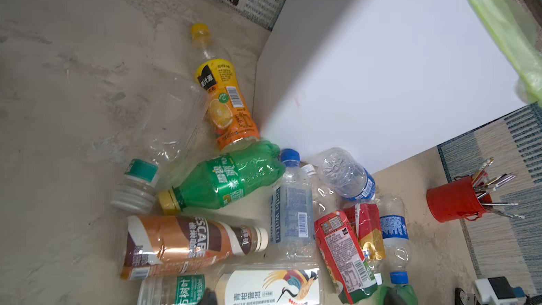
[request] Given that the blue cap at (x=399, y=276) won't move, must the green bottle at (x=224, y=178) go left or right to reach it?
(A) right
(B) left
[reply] (A)
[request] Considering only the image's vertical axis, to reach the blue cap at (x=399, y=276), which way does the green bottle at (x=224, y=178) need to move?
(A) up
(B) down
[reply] (B)
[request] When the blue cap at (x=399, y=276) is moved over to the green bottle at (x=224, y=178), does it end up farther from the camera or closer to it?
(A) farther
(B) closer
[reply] (B)
